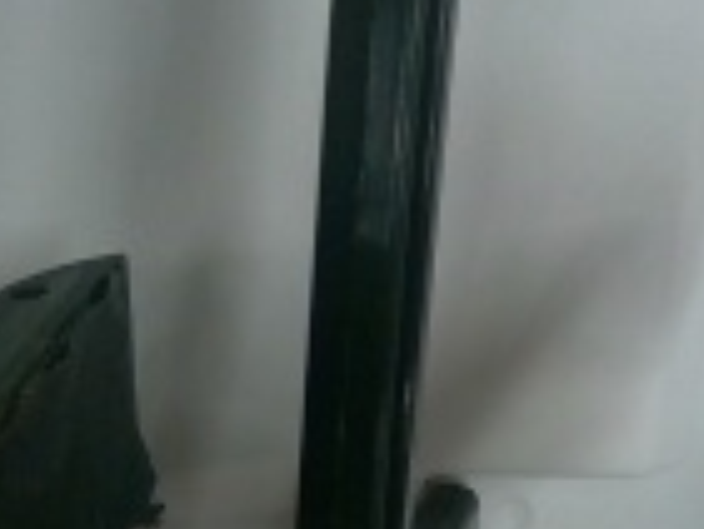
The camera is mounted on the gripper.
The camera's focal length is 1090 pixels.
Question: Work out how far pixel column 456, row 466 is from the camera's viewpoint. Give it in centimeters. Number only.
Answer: 14.0

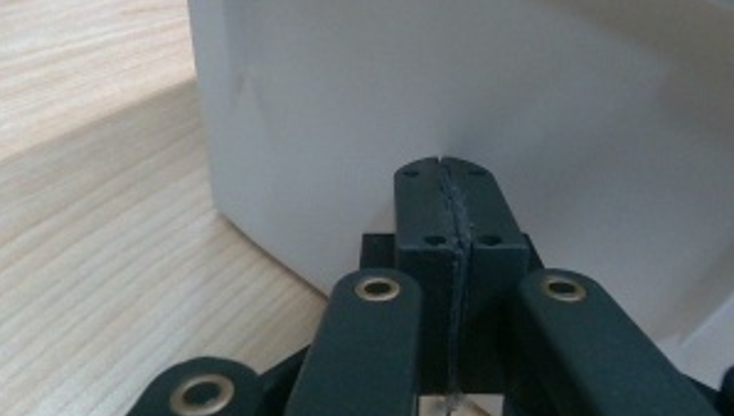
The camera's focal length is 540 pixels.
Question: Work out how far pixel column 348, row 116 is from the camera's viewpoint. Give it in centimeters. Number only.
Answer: 11.4

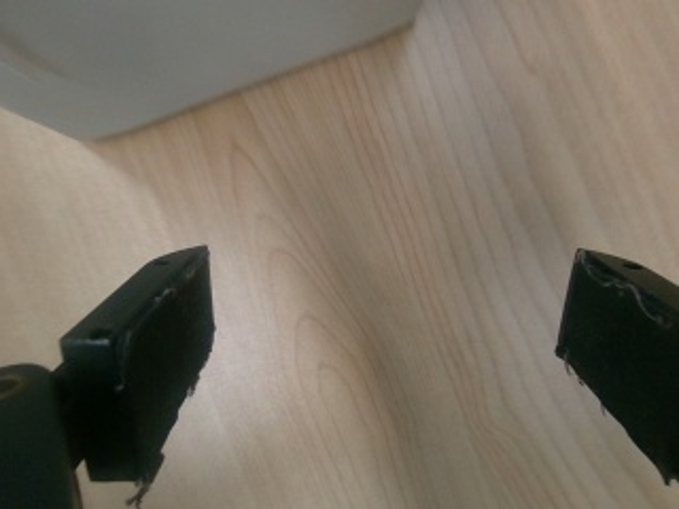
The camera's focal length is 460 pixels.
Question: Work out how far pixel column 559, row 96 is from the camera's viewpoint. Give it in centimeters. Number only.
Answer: 19.5

